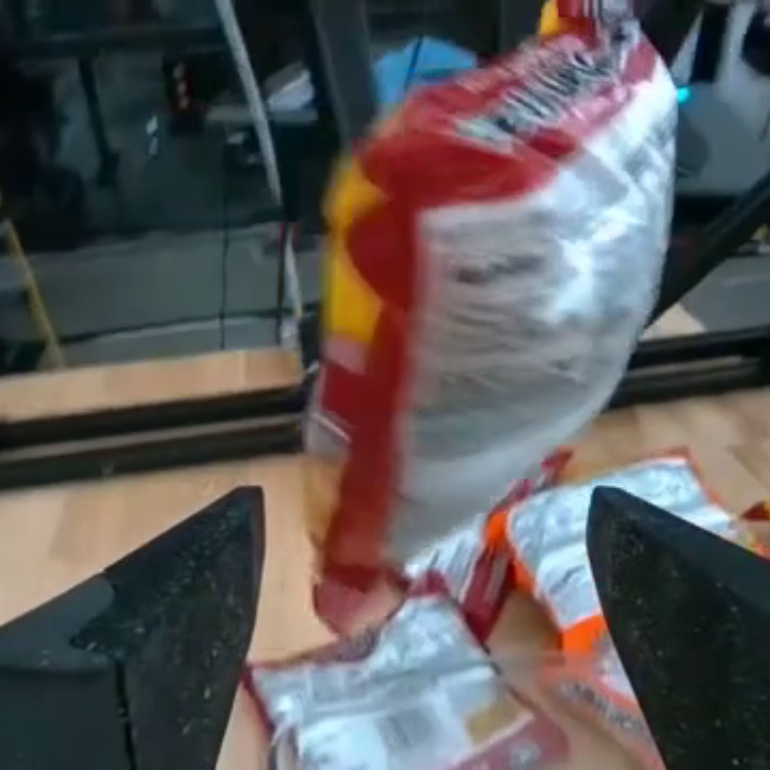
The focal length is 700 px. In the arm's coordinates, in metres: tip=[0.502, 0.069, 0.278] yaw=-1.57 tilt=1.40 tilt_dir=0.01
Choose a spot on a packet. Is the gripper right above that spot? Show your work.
Packet: pixel (493, 300)
Going straight down, the gripper lands: below the picture
Gap right in the picture ~ 0.014 m
Gap up in the picture ~ 0.027 m
Picture right, in the arm's axes = (cos(yaw), sin(yaw)) = (cos(-1.57), sin(-1.57)) = (0.001, -1.000)
Picture up, in the arm's axes = (-sin(yaw), cos(yaw)) = (1.000, 0.001)
Move = gap right * picture right + gap up * picture up = 0.014 * (0.001, -1.000) + 0.027 * (1.000, 0.001) = (0.027, -0.014) m
Goal = tip + move = (0.502, 0.069) + (0.027, -0.014) = (0.529, 0.055) m
Distance to move = sqrt(0.027**2 + (-0.014)**2) = 0.030 m
Lined up (within 0.02 m)? 0.030 >= 0.02, so no
